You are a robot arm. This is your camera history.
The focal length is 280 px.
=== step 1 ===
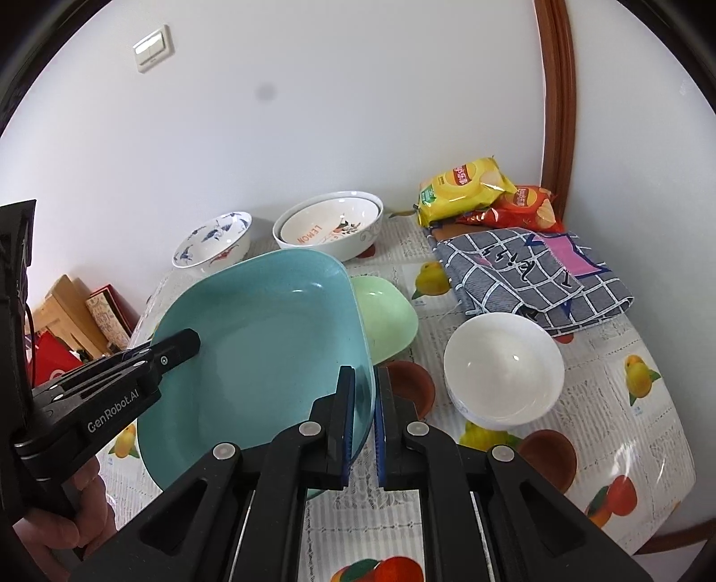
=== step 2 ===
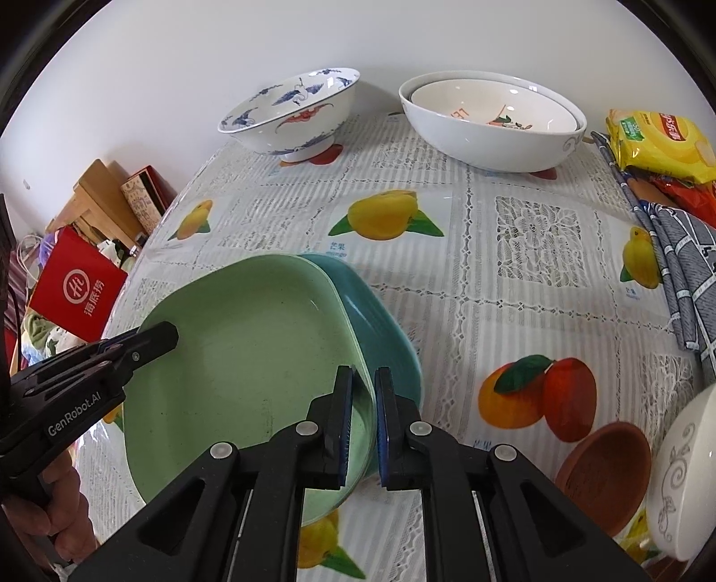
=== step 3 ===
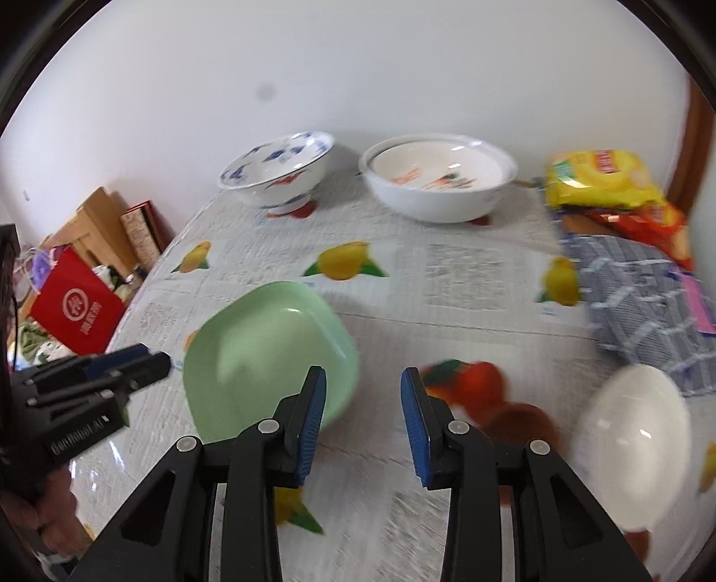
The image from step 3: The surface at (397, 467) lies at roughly seventeen centimetres from the camera.
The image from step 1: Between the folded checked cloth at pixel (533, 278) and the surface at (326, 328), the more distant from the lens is the folded checked cloth at pixel (533, 278).
